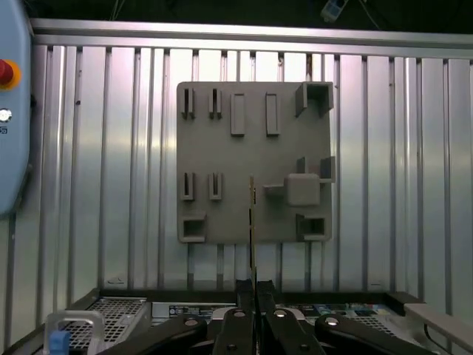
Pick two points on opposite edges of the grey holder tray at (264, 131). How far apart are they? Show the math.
Actual size ~ 20.0 cm
Edges: (177, 162), (334, 162)
Size in pixels = 334 - 177 = 157 px
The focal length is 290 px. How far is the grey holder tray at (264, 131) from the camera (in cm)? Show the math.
Depth = focal length * actual size / size in pixels = 290 * 20.0 / 157 = 36.9 cm
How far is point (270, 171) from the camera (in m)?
0.392
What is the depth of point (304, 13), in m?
1.260
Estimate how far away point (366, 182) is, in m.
0.404
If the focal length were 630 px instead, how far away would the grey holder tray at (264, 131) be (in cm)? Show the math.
Depth = focal length * actual size / size in pixels = 630 * 20.0 / 157 = 80.3 cm
